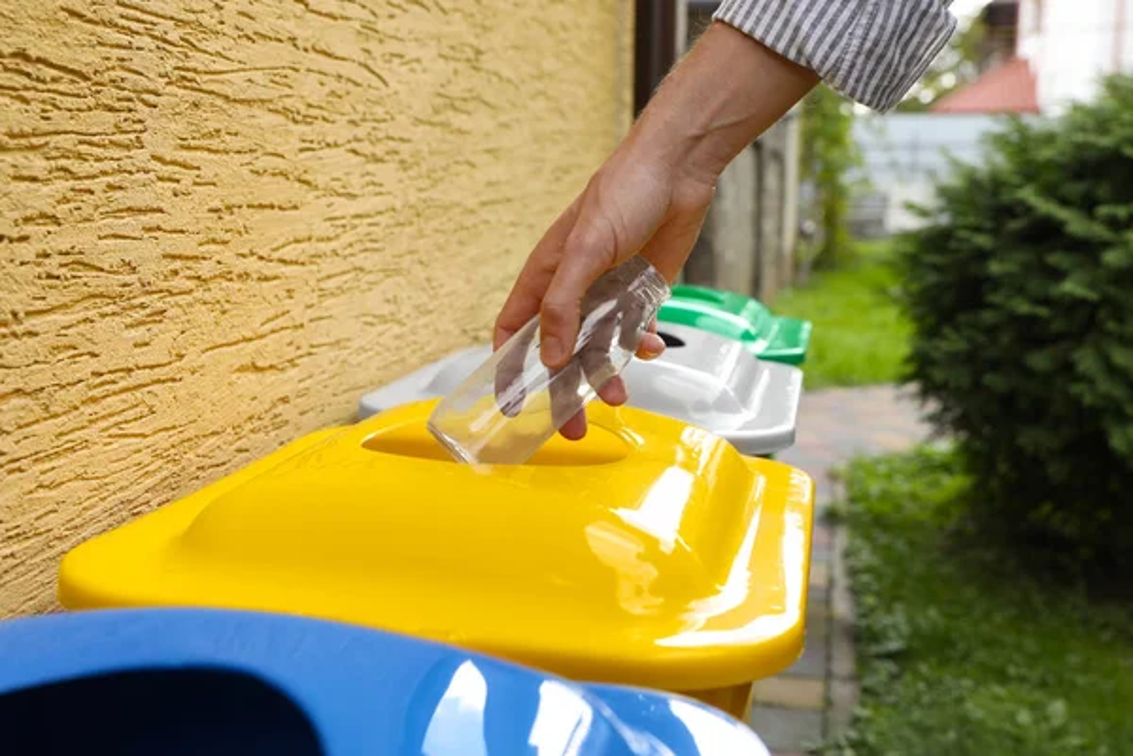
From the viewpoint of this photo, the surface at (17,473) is 105.3 cm away.
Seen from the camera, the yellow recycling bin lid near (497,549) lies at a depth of 99.6 cm.
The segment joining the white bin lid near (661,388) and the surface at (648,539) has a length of 40.5 cm.
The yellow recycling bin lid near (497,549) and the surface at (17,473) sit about 30.1 cm from each other.
